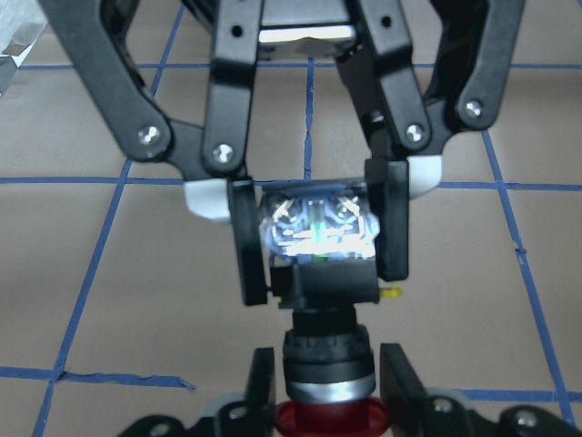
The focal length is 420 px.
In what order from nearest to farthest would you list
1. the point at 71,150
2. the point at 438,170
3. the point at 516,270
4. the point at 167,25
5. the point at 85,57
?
the point at 85,57
the point at 438,170
the point at 516,270
the point at 71,150
the point at 167,25

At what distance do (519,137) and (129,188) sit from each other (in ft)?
1.71

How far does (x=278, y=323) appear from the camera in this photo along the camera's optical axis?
43.3cm

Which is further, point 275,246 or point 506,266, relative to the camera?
point 506,266

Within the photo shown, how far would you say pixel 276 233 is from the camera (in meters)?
0.13

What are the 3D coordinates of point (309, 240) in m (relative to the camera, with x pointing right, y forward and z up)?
(0.005, 0.129, -0.006)

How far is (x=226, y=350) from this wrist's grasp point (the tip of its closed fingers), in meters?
0.28

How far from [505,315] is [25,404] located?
47.6cm

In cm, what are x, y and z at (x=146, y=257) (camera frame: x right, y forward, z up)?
(-16.7, 48.1, -4.2)

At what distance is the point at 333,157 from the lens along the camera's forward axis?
55.7cm

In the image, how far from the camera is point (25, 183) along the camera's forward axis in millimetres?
548

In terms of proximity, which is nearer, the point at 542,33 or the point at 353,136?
the point at 353,136

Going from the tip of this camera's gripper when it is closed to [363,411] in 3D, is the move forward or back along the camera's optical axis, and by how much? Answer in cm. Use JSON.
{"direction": "back", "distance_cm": 3.1}

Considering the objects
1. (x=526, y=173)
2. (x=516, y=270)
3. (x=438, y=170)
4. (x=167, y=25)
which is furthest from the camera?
(x=167, y=25)

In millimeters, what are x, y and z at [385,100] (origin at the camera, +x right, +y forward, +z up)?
(26, 120, 34)

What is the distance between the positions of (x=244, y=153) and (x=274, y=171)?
43.5 cm

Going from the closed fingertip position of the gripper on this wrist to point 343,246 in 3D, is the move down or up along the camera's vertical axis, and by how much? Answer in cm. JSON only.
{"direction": "up", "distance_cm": 4.9}

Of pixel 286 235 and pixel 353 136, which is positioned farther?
pixel 353 136

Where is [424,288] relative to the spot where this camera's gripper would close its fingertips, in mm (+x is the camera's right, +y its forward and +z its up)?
(127, 291, -15)

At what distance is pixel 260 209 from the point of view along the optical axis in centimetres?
13.3

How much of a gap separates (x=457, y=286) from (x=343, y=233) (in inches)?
14.34

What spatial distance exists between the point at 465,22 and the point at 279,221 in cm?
8.3

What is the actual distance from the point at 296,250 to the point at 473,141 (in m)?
0.51

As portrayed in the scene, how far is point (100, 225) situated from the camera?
0.51 metres

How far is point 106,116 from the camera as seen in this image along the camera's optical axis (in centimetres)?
10.7

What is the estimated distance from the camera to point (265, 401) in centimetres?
11.9

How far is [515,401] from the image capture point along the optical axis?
386mm
